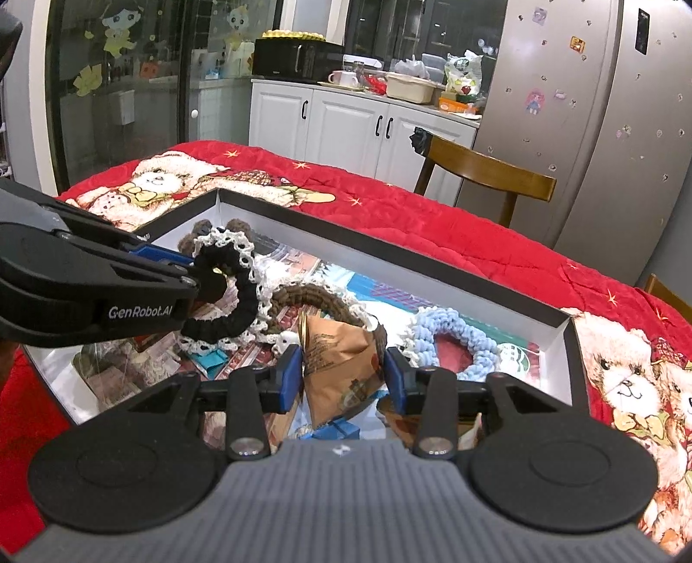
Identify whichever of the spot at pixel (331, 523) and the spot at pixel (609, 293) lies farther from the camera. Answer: The spot at pixel (609, 293).
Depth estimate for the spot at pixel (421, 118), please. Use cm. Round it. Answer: 142 centimeters.
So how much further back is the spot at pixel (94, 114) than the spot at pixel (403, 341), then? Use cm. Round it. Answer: 82 centimeters.
